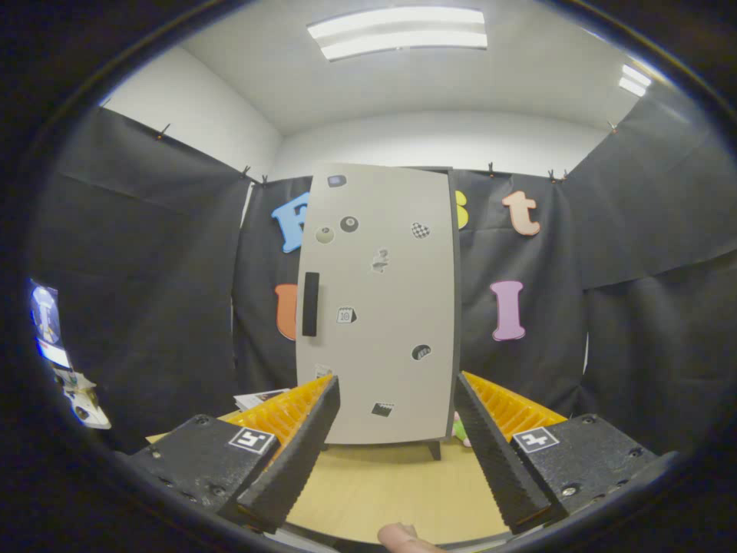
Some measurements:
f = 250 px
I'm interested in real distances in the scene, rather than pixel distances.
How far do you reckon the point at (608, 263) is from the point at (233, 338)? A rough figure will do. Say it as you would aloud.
one hundred ninety centimetres

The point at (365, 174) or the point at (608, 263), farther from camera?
the point at (608, 263)

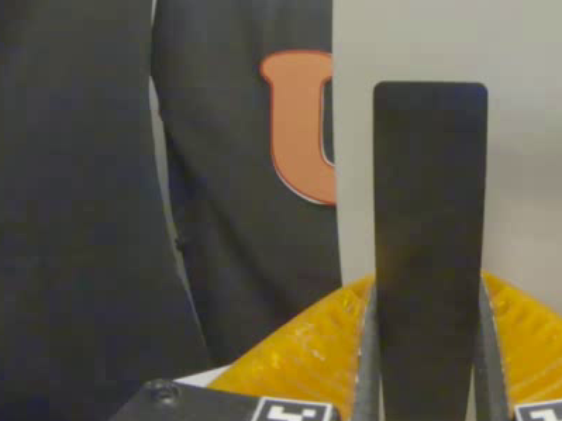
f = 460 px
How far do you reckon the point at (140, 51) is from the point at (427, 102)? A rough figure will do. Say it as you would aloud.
eighty-nine centimetres

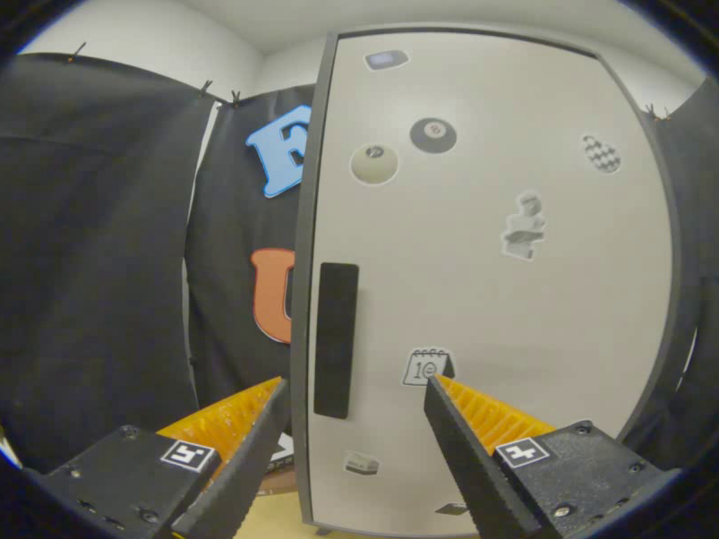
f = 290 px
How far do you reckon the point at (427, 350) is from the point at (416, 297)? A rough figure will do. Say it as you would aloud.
five centimetres

